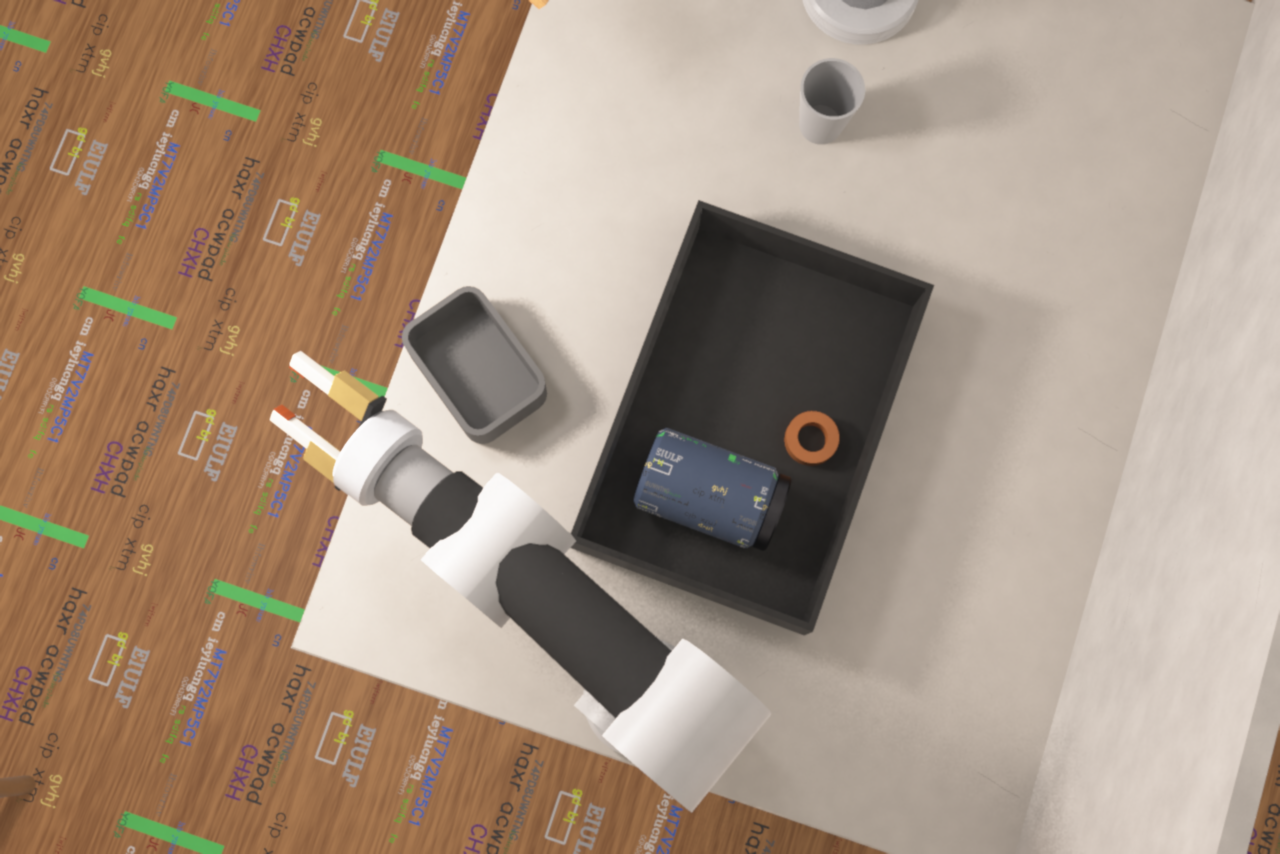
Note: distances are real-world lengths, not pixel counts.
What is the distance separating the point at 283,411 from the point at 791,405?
0.542m

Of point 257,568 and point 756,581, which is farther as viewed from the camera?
point 257,568

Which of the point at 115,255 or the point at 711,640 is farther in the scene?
the point at 115,255

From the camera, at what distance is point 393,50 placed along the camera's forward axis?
2.580 metres

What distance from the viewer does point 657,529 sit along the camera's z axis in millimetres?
1634

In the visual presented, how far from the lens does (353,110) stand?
2560 mm

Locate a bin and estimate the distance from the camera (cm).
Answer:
[475,364], 166.3 cm

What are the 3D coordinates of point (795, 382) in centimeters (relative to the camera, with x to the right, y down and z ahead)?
(16.6, -4.7, 166.5)

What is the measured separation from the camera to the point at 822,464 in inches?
64.93

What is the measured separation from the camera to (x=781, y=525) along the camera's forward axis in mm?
1637

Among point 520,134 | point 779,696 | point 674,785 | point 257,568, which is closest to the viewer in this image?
point 674,785

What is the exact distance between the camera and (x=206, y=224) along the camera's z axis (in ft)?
8.271

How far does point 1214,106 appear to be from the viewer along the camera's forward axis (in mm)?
1731

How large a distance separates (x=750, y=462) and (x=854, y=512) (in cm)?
11.6

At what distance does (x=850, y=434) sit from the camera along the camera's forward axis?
5.431 feet

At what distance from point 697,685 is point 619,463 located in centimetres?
47.8

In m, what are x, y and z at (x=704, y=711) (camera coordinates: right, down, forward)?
(0.049, 0.218, 1.196)

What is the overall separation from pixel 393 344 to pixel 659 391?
0.931 metres
